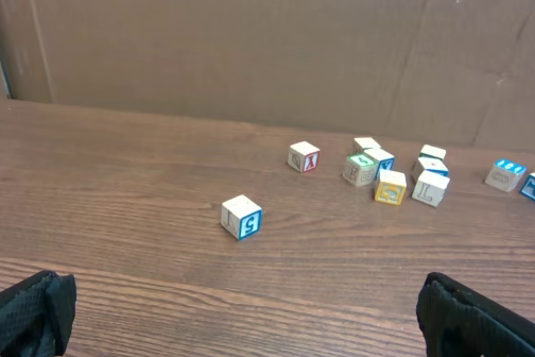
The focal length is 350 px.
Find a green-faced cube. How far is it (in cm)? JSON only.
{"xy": [361, 165], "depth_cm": 44.3}
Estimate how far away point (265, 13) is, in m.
0.54
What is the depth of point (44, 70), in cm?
67.5
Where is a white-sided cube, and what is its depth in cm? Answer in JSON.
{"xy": [240, 211], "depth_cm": 34.8}
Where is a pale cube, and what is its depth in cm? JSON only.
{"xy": [304, 153], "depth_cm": 46.6}
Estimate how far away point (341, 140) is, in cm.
57.5
